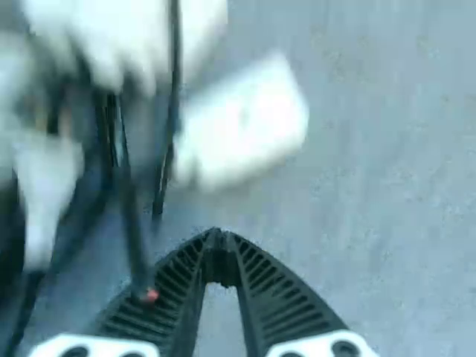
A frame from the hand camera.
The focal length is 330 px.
Question: Grasp planning: width of the angled white plug at (x=247, y=123)?
[A] 37 millimeters
[B] 104 millimeters
[C] 22 millimeters
[D] 62 millimeters
Answer: D

